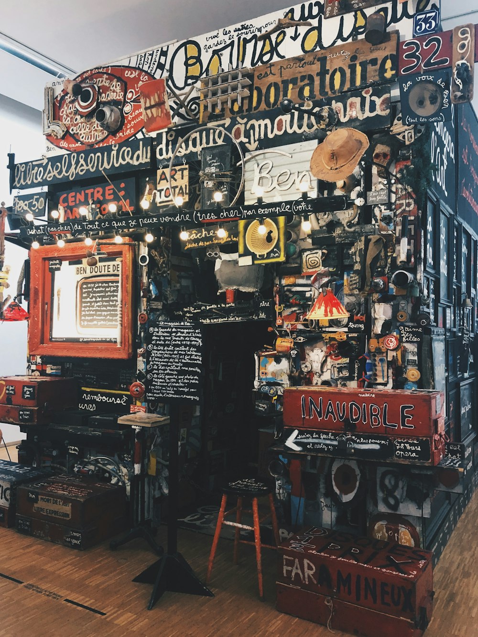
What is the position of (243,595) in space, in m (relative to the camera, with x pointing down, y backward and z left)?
(1.87, -3.47, -0.03)

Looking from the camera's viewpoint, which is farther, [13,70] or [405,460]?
[13,70]

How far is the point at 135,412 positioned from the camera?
15.6ft

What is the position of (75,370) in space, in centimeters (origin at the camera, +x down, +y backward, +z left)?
(54, -534, 169)

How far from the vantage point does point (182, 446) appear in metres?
5.00

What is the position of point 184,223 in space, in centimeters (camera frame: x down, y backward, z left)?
(-67, -363, 38)

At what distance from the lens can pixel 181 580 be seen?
11.5 feet

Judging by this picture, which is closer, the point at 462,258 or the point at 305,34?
the point at 305,34

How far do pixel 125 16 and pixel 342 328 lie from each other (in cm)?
396

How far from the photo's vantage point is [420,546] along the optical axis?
345 centimetres

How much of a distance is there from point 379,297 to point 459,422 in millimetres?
2409

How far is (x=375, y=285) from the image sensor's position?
3.76 meters

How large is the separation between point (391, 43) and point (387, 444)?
293 cm

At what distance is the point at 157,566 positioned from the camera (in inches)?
144

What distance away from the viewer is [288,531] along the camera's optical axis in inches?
155

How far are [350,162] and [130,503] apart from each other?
11.3 feet

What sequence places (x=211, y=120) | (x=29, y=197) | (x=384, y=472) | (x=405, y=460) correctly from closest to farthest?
1. (x=405, y=460)
2. (x=384, y=472)
3. (x=211, y=120)
4. (x=29, y=197)

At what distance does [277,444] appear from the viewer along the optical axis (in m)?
3.74

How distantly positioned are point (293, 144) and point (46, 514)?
3.72 m

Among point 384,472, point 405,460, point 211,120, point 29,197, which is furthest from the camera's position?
point 29,197

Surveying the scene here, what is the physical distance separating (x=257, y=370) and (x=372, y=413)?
1.30 meters

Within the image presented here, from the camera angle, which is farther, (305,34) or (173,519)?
(305,34)

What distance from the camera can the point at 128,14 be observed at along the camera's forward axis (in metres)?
5.23
